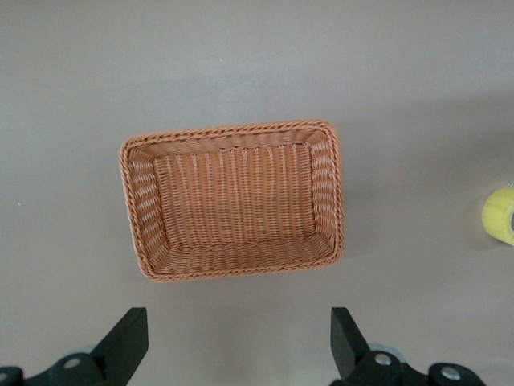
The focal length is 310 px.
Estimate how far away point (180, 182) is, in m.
0.55
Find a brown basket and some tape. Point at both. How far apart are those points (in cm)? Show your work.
Brown basket: at (333, 194), depth ≈ 49.4 cm
Tape: at (501, 215), depth ≈ 53.7 cm
Gap in the image plane ≈ 30.6 cm
Depth gap = 53.7 - 49.4 = 4.3 cm
Straight-line distance = √(gap in the image plane² + depth gap²) = √(30.6² + 4.3²) = 30.9 cm
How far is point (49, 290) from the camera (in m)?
0.58
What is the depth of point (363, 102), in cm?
53.1
